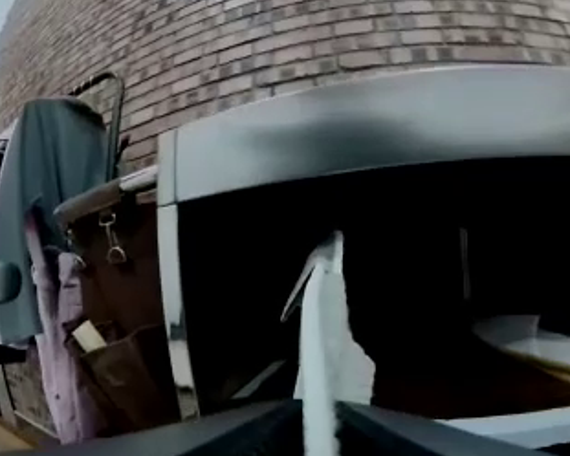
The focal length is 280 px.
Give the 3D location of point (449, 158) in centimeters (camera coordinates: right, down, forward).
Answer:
(11.4, -5.2, 17.2)

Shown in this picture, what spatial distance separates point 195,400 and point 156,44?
1.18 metres

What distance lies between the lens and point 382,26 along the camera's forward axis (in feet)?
2.24

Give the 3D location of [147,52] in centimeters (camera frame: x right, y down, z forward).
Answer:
(-53.4, -67.7, 94.9)

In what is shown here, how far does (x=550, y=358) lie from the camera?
22.2 centimetres

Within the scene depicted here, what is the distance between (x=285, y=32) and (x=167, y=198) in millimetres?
772

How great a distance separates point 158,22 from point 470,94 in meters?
1.24

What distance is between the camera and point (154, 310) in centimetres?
31.4

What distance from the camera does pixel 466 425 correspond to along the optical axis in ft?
0.60

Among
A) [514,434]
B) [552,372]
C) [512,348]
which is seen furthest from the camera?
[512,348]

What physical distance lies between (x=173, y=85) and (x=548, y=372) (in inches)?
46.09

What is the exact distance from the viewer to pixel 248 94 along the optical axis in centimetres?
78.9

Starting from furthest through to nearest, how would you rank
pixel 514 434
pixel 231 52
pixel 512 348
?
pixel 231 52 → pixel 512 348 → pixel 514 434

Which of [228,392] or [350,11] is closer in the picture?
[228,392]

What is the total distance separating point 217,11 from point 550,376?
127.7cm

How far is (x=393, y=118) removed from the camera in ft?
0.62

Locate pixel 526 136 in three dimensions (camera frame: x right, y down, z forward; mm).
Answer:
(168, -71, 151)

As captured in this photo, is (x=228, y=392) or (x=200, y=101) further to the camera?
(x=200, y=101)

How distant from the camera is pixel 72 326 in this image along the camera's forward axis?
13.70 inches

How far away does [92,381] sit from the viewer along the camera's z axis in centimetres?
27.9

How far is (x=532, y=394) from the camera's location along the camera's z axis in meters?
0.20

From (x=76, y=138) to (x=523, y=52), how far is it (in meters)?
1.22
